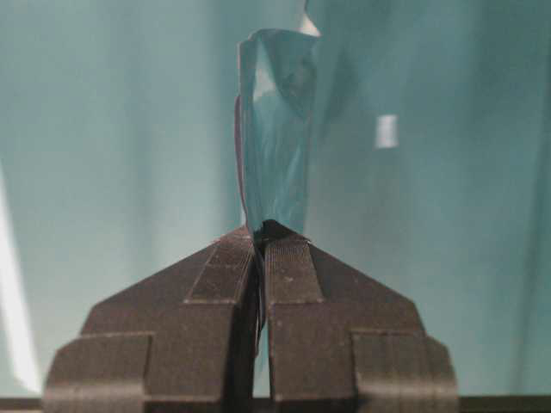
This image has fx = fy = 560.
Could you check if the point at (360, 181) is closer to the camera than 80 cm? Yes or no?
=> Yes
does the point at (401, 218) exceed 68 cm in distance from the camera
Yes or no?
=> No
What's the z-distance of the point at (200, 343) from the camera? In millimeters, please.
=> ~80 mm
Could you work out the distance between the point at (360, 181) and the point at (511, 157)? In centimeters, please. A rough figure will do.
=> ~9 cm
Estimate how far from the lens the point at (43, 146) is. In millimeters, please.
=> ~351 mm
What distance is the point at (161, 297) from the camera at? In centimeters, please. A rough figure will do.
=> ~9 cm
